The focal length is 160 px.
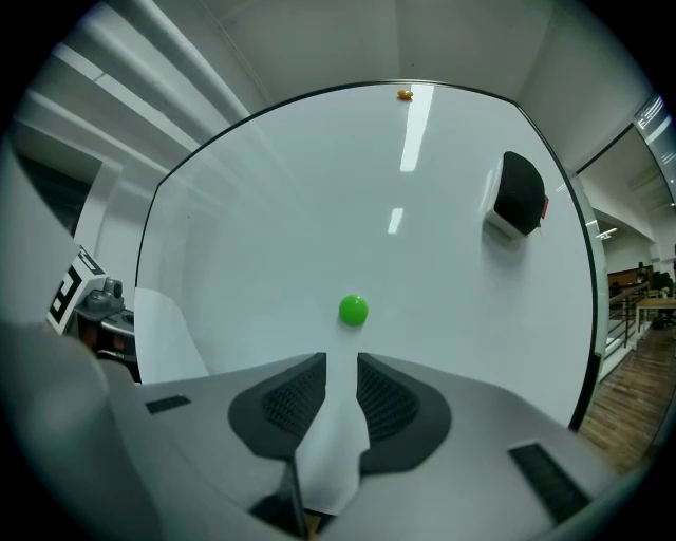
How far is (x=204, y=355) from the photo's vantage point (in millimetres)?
201

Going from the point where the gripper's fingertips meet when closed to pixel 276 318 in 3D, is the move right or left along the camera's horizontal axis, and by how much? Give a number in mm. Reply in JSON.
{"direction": "left", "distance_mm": 70}

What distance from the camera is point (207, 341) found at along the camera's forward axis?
0.203 metres

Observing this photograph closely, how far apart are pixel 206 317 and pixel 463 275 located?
14.12 inches

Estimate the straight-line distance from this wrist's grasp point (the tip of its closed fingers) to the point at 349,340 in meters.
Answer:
0.059

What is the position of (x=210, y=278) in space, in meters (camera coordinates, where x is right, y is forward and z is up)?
(-0.209, 0.216, -0.011)

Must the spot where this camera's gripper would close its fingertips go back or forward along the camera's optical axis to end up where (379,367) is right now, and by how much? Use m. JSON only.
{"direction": "back", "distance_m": 0.026}

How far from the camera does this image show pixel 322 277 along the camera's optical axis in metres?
0.176

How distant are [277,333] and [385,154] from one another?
27.0 centimetres

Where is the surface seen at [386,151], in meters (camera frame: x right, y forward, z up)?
(0.063, 0.185, 0.165)

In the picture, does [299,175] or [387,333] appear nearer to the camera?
[387,333]

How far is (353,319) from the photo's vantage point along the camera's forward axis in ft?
0.532

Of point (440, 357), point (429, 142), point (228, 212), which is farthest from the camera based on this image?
point (228, 212)

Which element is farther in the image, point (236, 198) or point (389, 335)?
point (236, 198)

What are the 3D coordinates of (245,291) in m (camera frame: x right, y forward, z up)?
(-0.128, 0.197, -0.026)

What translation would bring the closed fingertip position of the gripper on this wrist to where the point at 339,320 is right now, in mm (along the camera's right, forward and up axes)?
(6, 59, 1)

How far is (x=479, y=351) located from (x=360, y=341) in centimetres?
13.1

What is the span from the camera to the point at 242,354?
185 mm

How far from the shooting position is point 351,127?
0.205m

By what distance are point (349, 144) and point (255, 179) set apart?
0.161 metres

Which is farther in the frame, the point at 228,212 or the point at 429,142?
the point at 228,212

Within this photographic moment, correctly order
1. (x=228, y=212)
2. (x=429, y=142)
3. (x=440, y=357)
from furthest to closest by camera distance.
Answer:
(x=228, y=212), (x=429, y=142), (x=440, y=357)

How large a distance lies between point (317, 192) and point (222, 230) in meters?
0.172

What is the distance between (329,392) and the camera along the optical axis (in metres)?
0.155

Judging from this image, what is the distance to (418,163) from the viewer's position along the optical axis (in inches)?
6.80

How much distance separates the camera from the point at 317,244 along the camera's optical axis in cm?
18.4

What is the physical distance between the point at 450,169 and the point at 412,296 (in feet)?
0.567
